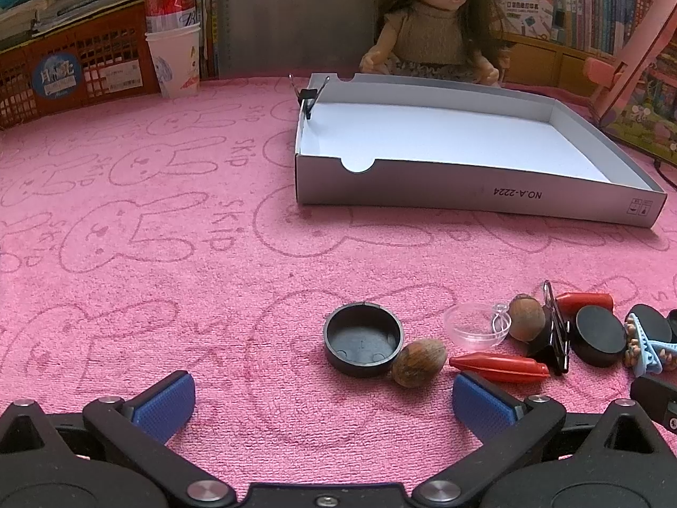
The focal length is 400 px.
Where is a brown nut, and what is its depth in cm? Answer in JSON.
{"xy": [418, 363], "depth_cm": 15.0}
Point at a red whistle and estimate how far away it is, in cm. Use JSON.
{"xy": [497, 367], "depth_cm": 15.3}
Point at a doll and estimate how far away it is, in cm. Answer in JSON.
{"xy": [438, 15], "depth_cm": 41.2}
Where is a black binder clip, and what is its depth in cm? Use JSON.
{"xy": [308, 96], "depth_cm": 32.6}
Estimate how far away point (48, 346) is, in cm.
16.7
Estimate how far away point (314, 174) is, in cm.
23.6
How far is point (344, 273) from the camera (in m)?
0.21
